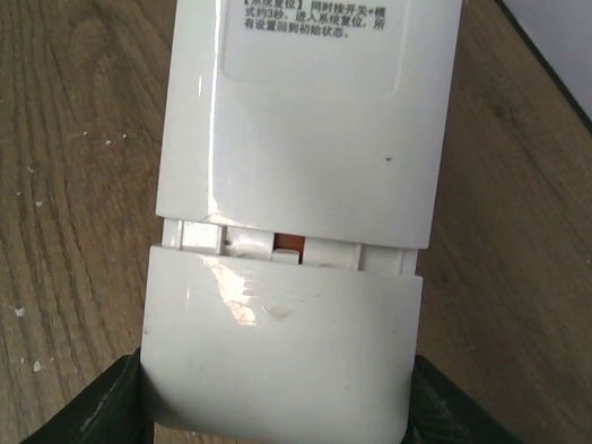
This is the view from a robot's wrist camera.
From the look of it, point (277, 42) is 3 in from the camera.
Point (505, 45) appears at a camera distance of 18 in.
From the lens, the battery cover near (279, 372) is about 3 in away.
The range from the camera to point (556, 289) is 14 in.
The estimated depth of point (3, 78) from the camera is 12 in.
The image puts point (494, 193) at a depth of 15 in.
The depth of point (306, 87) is 3 in.
